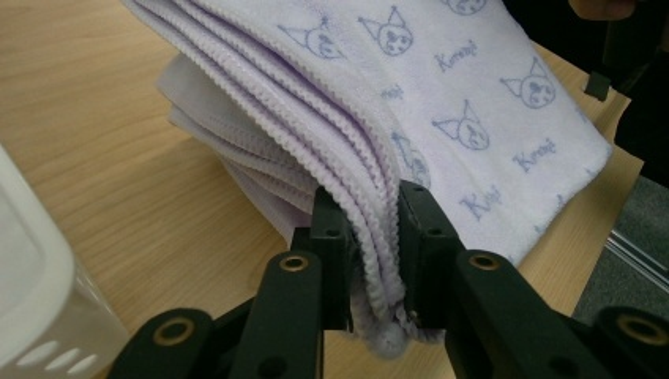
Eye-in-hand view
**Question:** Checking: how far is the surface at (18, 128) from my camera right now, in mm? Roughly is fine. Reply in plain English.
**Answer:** Estimated at 198 millimetres.

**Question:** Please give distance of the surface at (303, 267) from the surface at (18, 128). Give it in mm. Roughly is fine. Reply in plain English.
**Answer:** Roughly 226 millimetres.

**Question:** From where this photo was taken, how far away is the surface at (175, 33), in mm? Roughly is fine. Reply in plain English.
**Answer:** That's 101 millimetres.

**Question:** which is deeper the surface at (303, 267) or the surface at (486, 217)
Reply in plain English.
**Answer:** The surface at (486, 217) is farther.

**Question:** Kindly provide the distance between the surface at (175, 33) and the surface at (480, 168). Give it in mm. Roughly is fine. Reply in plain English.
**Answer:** I get 136 millimetres.

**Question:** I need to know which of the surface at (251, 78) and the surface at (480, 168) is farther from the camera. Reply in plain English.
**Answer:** the surface at (480, 168)

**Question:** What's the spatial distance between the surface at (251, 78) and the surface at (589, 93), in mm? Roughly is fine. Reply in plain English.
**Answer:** Around 366 millimetres.

